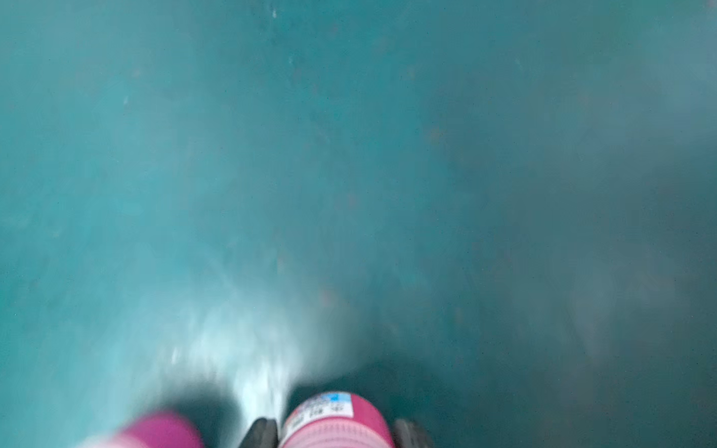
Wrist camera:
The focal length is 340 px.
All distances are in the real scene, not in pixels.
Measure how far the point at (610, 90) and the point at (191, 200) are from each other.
About 146 mm

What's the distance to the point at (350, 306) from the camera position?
About 111 mm

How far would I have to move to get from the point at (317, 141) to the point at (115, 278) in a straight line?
About 84 mm

